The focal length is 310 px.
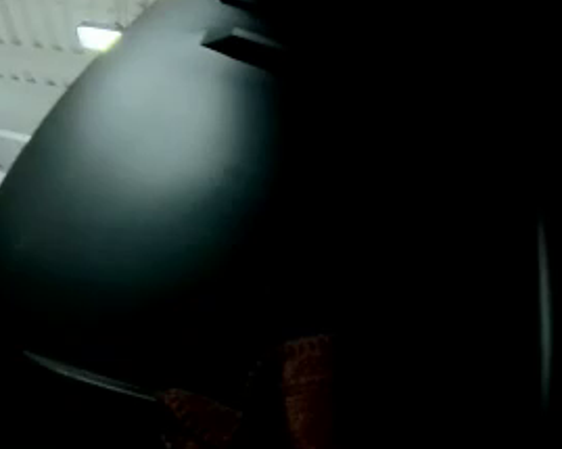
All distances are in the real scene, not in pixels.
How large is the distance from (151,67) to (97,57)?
36 mm

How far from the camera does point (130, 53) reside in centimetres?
18.3

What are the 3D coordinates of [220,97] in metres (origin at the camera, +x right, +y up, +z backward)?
(-0.034, 0.070, -0.177)

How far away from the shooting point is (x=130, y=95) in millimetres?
169

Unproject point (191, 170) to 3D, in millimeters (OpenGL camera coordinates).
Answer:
(-43, 27, -156)

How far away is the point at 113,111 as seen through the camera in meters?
0.162

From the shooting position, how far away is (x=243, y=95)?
181 mm

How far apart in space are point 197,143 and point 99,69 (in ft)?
0.264

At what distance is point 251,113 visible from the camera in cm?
17.7

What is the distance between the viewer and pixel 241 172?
0.161 m

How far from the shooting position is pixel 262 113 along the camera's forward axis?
7.01 inches

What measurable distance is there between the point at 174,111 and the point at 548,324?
0.242 meters

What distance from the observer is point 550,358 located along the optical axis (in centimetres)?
12.9

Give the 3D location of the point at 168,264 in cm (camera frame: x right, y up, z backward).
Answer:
(-4.9, -1.6, -13.6)

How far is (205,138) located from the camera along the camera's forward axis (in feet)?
0.541
